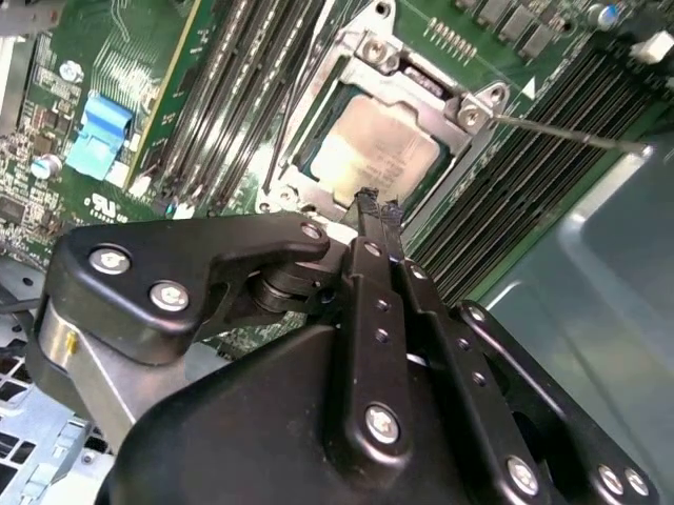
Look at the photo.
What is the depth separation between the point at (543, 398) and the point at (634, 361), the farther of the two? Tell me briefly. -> Looks like 3.8cm.
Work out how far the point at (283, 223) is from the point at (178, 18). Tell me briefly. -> About 10.1cm.
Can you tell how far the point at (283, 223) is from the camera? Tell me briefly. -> Around 11.1cm.
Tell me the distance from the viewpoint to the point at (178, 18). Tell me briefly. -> Depth: 15.4cm.
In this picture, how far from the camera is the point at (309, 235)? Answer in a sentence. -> It's roughly 11.4cm from the lens.
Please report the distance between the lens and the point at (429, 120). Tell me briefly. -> Around 16.5cm.
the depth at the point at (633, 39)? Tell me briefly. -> Close to 14.2cm.
